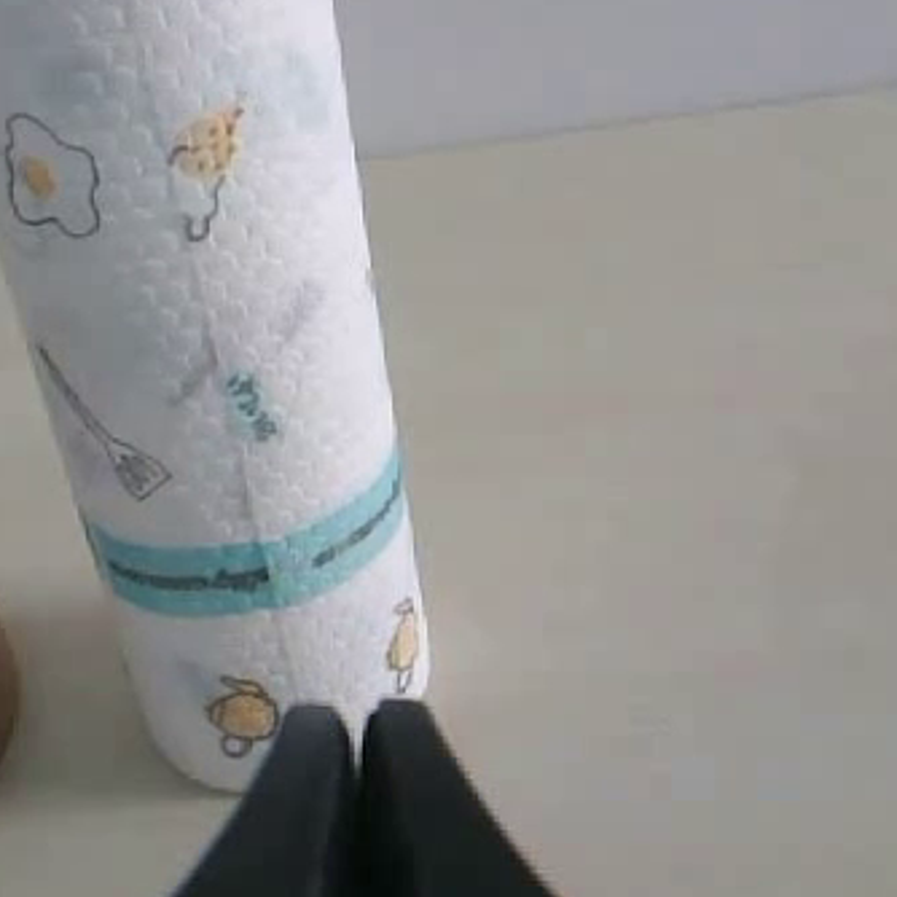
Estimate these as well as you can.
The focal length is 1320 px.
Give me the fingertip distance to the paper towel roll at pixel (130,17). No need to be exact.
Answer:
6 in.
